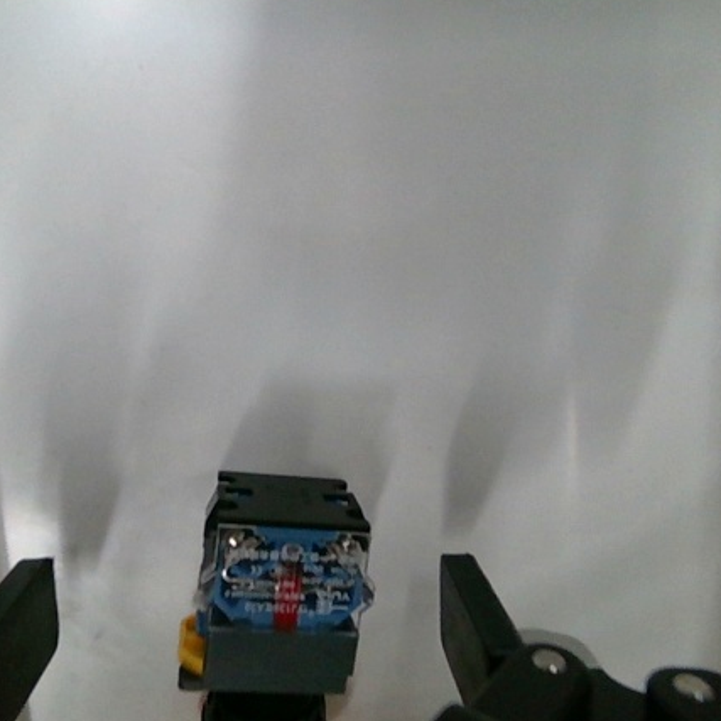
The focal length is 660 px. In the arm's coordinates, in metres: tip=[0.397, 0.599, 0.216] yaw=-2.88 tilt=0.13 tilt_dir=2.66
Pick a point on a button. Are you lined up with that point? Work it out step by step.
Button: pixel (284, 583)
Where the gripper would land: (247, 566)
Gap right in the picture ≈ 0.007 m
Gap up in the picture ≈ 0.014 m, after correcting for the viewing angle (in raw pixels, the point is below the landing spot)
Picture right, in the arm's axes = (cos(yaw), sin(yaw)) = (cos(-2.88), sin(-2.88)) = (-0.966, -0.259)
Picture up, in the arm's axes = (-sin(yaw), cos(yaw)) = (0.259, -0.966)
Move = gap right * picture right + gap up * picture up = 0.007 * (-0.966, -0.259) + 0.014 * (0.259, -0.966) = (-0.003, -0.015) m
New position = tip + move = (0.397, 0.599) + (-0.003, -0.015) = (0.394, 0.584) m
Length of the move = sqrt((-0.003)^2 + (-0.015)^2) = 0.015 m
Lined up (within 0.02 m)? 0.015 < 0.02, so yes
